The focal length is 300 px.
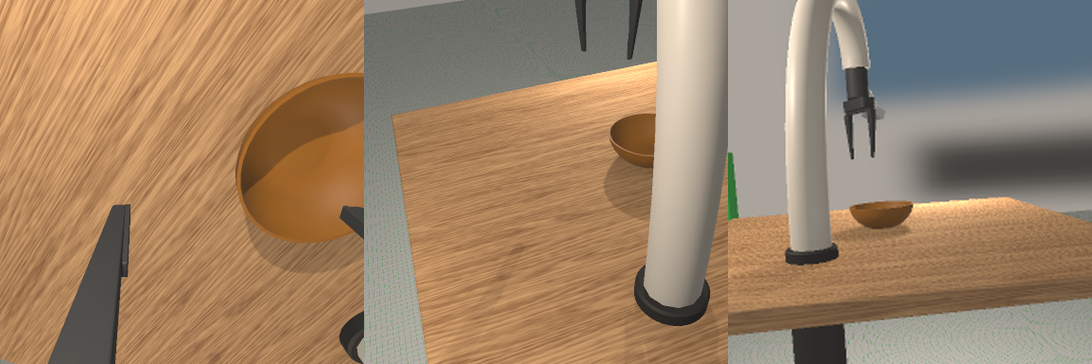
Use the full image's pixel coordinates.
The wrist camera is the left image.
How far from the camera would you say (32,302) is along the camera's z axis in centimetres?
34.9

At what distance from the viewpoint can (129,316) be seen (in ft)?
1.256

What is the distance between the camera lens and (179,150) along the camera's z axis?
288mm

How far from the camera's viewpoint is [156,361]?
1.414 feet

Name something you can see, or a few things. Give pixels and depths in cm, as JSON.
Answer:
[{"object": "bowl", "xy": [329, 155], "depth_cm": 31.2}]

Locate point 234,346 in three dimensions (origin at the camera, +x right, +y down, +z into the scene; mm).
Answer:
(65, 222, 437)

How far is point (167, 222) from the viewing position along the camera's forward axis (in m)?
0.325

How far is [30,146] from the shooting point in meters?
0.260

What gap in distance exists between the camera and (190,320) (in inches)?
15.79

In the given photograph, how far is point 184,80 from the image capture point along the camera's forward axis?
25.8 centimetres
